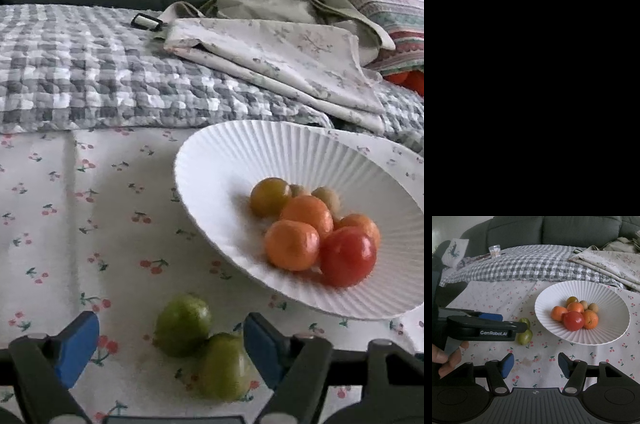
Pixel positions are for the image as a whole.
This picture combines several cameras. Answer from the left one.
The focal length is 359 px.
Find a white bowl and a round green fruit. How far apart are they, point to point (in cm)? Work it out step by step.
White bowl: at (316, 151), depth: about 31.2 cm
Round green fruit: at (182, 331), depth: about 17.4 cm
Gap in the image plane: about 18.1 cm
Depth gap = 31.2 - 17.4 = 13.8 cm
Total distance = sqrt(gap in the image plane^2 + depth gap^2) = sqrt(18.1^2 + 13.8^2) = 22.8 cm
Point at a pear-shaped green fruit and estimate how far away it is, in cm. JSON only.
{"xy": [222, 371], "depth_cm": 16.1}
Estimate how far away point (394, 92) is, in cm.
49.6
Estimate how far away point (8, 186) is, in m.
0.259
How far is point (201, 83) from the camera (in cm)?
36.1
